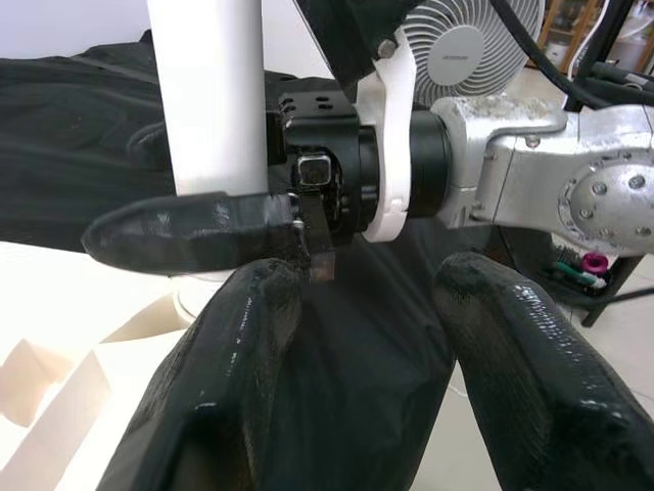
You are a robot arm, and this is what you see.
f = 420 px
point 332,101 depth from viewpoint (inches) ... 7
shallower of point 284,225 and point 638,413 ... point 638,413
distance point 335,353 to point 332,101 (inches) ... 6
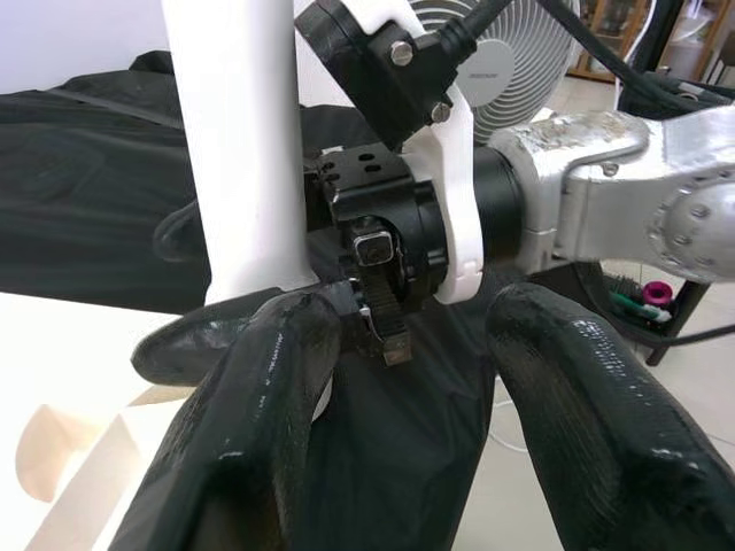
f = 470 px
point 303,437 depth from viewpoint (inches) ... 3
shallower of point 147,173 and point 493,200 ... point 493,200
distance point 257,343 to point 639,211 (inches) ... 6
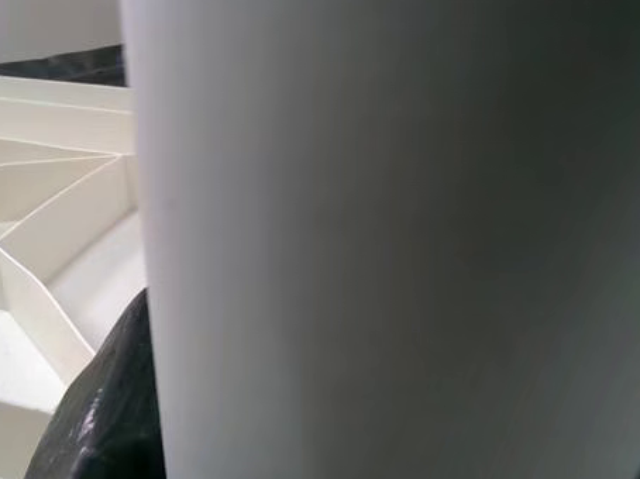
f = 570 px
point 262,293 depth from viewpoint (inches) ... 2
